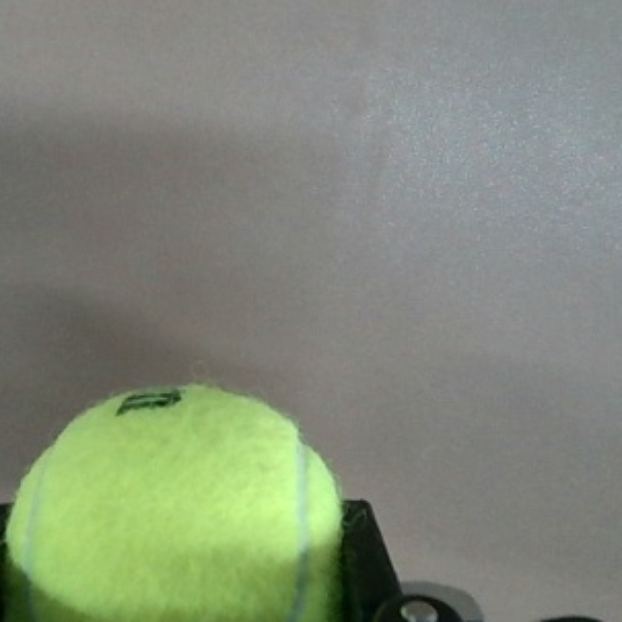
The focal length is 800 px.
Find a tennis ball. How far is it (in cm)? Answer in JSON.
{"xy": [174, 530], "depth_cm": 12.9}
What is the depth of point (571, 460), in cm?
25.9
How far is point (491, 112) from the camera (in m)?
0.249
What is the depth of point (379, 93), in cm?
25.0
